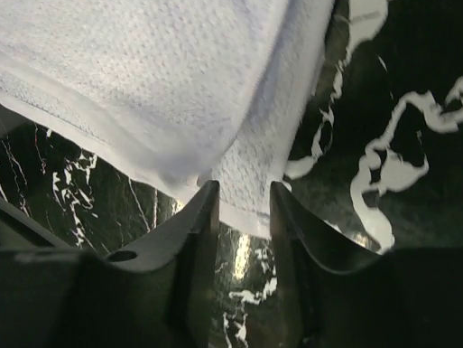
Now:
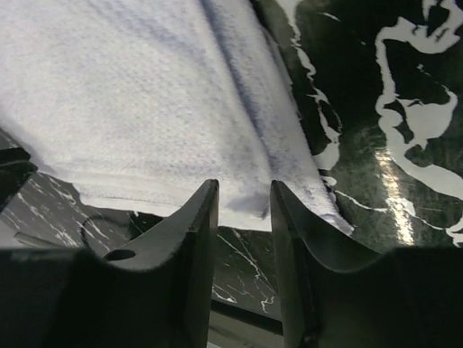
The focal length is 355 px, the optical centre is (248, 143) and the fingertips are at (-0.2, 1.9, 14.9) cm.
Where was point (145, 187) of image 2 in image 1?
[86, 112]
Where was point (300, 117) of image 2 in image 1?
[300, 124]
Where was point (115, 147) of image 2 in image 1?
[88, 59]
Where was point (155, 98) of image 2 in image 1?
[178, 40]
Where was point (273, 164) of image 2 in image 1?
[247, 151]
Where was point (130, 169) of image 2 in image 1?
[88, 87]
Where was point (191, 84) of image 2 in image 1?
[227, 47]
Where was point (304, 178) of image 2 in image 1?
[267, 175]
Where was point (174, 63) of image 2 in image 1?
[226, 21]
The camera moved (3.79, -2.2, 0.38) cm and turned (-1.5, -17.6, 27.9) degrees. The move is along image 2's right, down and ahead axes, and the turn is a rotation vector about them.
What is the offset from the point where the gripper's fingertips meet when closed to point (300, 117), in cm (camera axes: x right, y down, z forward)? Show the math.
Match in image 1: (300, 124)
Lens distortion: small
Corrected for the turn = (300, 124) rotated by (1.5, 17.6, -27.9) degrees = (397, 61)
Disparity in x = 397 − 300 = 97 px
Pixels from centre = 397 − 248 = 149 px
Depth = (focal length × move right − pixels from centre × move ahead) ÷ disparity = (355 × 3.79 − 149 × 0.38) ÷ 97 = (1345.45 − 56.62) ÷ 97 = 1288.83 ÷ 97 = 13.3 cm
Right of the camera = (x − centre x) × depth ÷ focal length = (300 − 248) × 13.3 ÷ 355 = 1.9 cm
Down from the camera = (y − centre y) × depth ÷ focal length = (117 − 143) × 13.3 ÷ 355 = -1.0 cm
From the fingertips = (right, down, depth) − fingertips = (1.9, -1.0, 13.3) − (-0.2, 1.9, 14.9) = (2.1, -2.9, -1.6) cm
If I closed now, would that point be between the fingertips? no
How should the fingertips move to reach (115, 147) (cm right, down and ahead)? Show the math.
Match in image 1: (88, 59)
Lens distortion: small
Corrected for the turn = (88, 59) rotated by (1.5, 17.6, -27.9) degrees = (182, 110)
Disparity in x = 182 − 115 = 67 px
Pixels from centre = 182 − 248 = -66 px
Depth = (focal length × move right − pixels from centre × move ahead) ÷ disparity = (355 × 3.79 − (-66) × 0.38) ÷ 67 = (1345.45 − (-25.08)) ÷ 67 = 1370.53 ÷ 67 = 20.5 cm
Right of the camera = (x − centre x) × depth ÷ focal length = (115 − 248) × 20.5 ÷ 355 = -7.7 cm
Down from the camera = (y − centre y) × depth ÷ focal length = (147 − 143) × 20.5 ÷ 355 = 0.2 cm
From the fingertips = (right, down, depth) − fingertips = (-7.7, 0.2, 20.5) − (-0.2, 1.9, 14.9) = (-7.5, -1.7, 5.6) cm
If I closed now, would that point be between the fingertips? no
